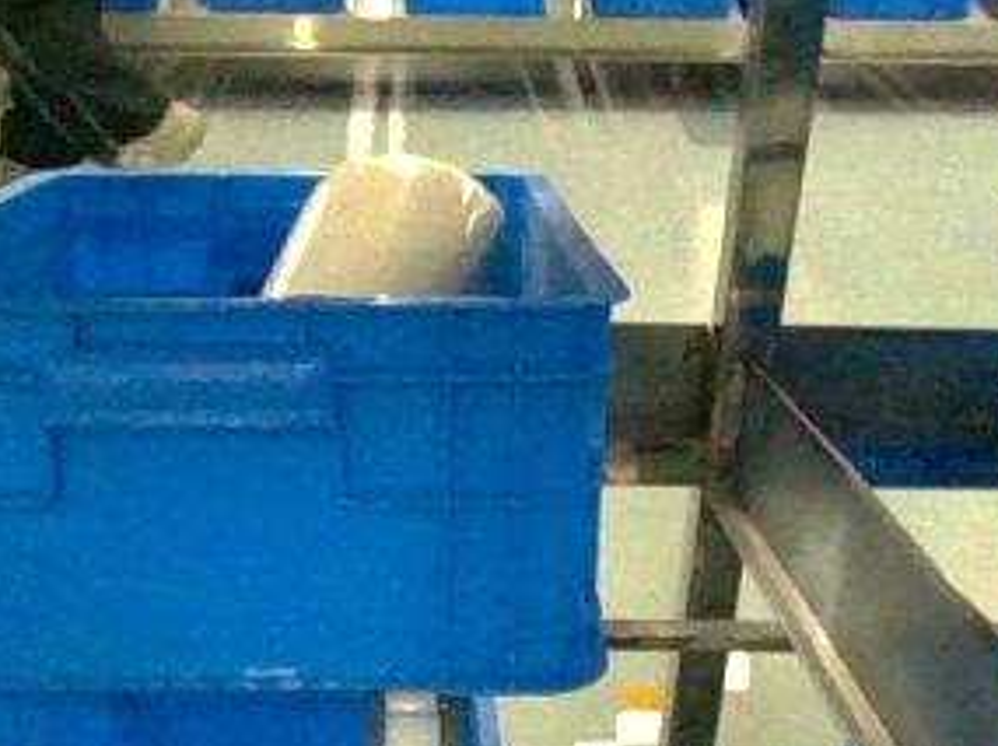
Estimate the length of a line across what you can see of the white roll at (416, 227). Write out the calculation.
True size ≈ 12.0 cm
Edge pixels: (295, 227), (502, 227)
Size in pixels = 502 - 295 = 207 px
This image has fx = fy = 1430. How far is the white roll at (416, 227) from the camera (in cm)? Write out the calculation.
Depth = focal length · true size / size in pixels = 1430 · 12.0 / 207 = 82.9 cm
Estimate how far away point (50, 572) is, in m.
0.549
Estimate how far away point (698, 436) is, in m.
0.968
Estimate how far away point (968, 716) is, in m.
0.525
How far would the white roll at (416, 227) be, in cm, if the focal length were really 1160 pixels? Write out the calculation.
Depth = focal length · true size / size in pixels = 1160 · 12.0 / 207 = 67.2 cm
